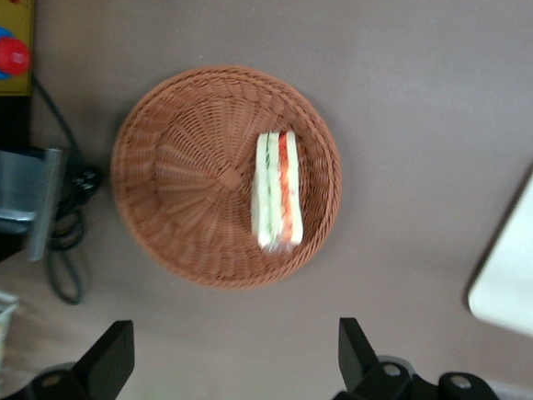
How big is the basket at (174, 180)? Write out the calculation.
Real size ≈ 29.2 cm
Edges: (111, 177), (341, 177)
Apparent size = 341 − 111 = 230 px
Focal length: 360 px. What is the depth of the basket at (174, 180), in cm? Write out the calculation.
Distance from the camera = focal length × real size / apparent size = 360 × 29.2 / 230 = 45.7 cm
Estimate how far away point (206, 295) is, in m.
0.551
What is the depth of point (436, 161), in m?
0.492
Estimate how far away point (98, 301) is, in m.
0.557
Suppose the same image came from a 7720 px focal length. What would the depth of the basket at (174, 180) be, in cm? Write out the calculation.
Distance from the camera = focal length × real size / apparent size = 7720 × 29.2 / 230 = 980.1 cm
